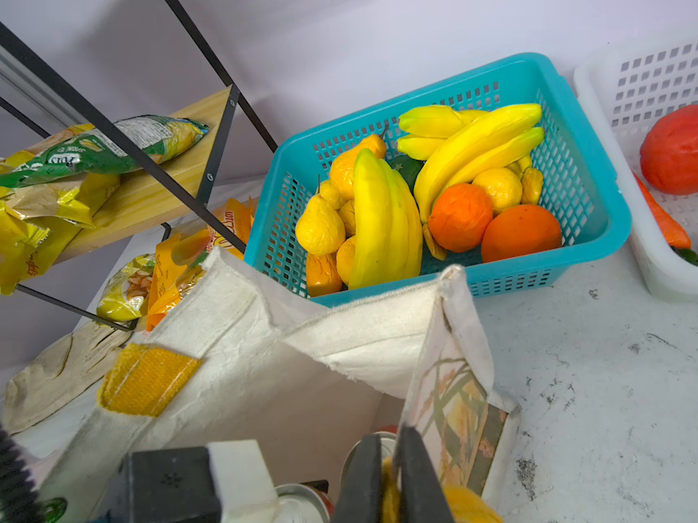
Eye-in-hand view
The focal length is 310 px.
which way in the cam pic up or down so the jaws face the teal basket at pixel column 587, row 192 Going by the hand-eye camera, the hand must shift toward the teal basket at pixel column 587, row 192 up.
How far does the hand need to go straight ahead to be even with the teal basket at pixel column 587, row 192? Ignoring sideways offset, the teal basket at pixel column 587, row 192 is ahead of the fingertips along the tool axis by 0.193 m.
Measure the sideways offset of the teal basket at pixel column 587, row 192 from the jaws. The TCP must translate sideways to align with the teal basket at pixel column 587, row 192, by 0.169 m right.
